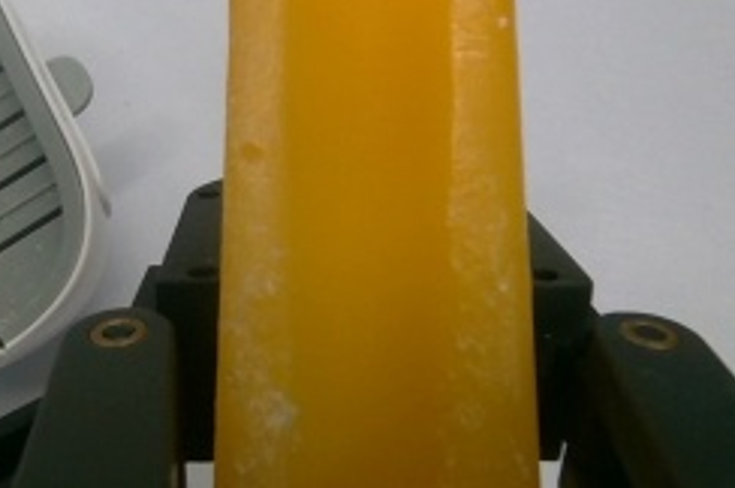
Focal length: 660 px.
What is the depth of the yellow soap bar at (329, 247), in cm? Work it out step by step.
Physical size ≈ 3.4 cm
Edges: (224, 247), (525, 247)
Apparent size = 525 − 224 = 301 px
Distance from the camera = focal length × physical size ÷ apparent size = 660 × 3.4 ÷ 301 = 7.5 cm
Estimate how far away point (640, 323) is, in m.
0.078
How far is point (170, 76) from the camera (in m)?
0.244
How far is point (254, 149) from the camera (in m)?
0.075
